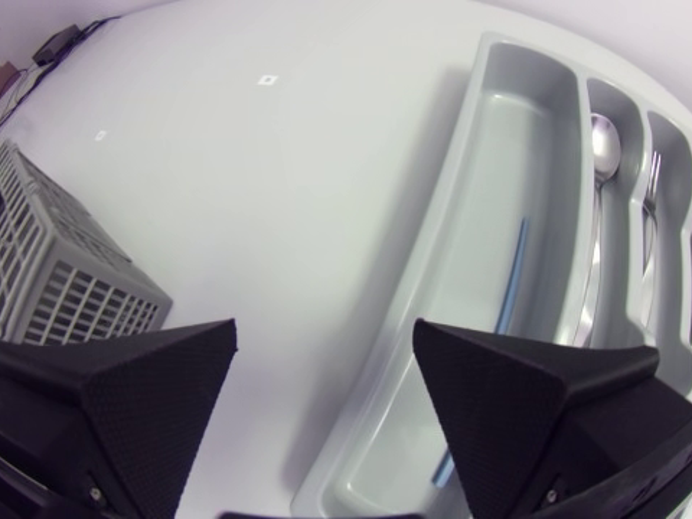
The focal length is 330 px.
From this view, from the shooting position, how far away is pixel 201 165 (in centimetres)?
25.8

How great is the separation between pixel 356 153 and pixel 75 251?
0.20 m

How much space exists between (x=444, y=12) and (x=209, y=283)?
16.13 inches

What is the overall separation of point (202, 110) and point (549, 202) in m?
0.33

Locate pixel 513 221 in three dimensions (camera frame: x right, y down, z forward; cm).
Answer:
(11.6, -2.5, 20.4)

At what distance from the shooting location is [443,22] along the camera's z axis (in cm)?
30.4

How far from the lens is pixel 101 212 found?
0.26 meters

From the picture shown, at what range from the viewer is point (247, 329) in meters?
0.20

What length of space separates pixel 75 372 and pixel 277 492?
174 mm

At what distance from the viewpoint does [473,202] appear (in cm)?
21.1

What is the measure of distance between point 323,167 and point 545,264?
17.0 centimetres

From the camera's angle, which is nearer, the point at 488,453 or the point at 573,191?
the point at 488,453

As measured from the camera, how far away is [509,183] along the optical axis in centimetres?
21.4

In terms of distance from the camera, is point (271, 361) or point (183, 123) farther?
point (183, 123)

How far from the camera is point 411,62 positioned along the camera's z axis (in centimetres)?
27.7

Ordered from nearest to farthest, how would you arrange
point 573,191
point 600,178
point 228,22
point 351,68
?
point 573,191 → point 600,178 → point 351,68 → point 228,22

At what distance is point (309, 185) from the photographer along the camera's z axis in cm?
23.5

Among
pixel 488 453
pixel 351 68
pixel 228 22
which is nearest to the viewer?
pixel 488 453

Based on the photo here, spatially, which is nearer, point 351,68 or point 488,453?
point 488,453

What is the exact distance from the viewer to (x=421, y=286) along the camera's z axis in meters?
0.15

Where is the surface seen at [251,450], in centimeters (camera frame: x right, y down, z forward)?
(-5.6, 11.8, 17.1)

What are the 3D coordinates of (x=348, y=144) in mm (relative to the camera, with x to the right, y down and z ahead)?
(2, -89, 245)
